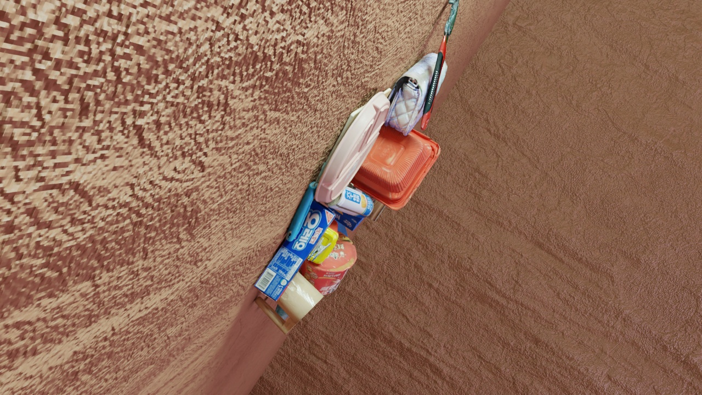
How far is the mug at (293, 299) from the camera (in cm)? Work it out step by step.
Edge pixels: (269, 318), (308, 281)
Physical span ≈ 11.7 cm
Apparent span = √((308 − 269)² + (318 − 281)²) = 54 px
Focal length ≈ 500 px
Distance from the camera = focal length × physical span ÷ apparent span = 500 × 11.7 ÷ 54 = 108.3 cm
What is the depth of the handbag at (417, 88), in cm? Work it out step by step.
Edge pixels: (437, 53), (391, 127)
Physical span ≈ 18.7 cm
Apparent span = √((437 − 391)² + (127 − 53)²) = 87 px
Distance from the camera = focal length × physical span ÷ apparent span = 500 × 18.7 ÷ 87 = 107.5 cm
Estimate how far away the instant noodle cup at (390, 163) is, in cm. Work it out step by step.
Edge pixels: (418, 131), (375, 199)
Physical span ≈ 17.7 cm
Apparent span = √((418 − 375)² + (199 − 131)²) = 80 px
Distance from the camera = focal length × physical span ÷ apparent span = 500 × 17.7 ÷ 80 = 110.6 cm
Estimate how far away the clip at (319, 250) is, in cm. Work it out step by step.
Edge pixels: (329, 240), (313, 262)
Physical span ≈ 5.4 cm
Apparent span = √((329 − 313)² + (262 − 240)²) = 27 px
Distance from the camera = focal length × physical span ÷ apparent span = 500 × 5.4 ÷ 27 = 100.0 cm
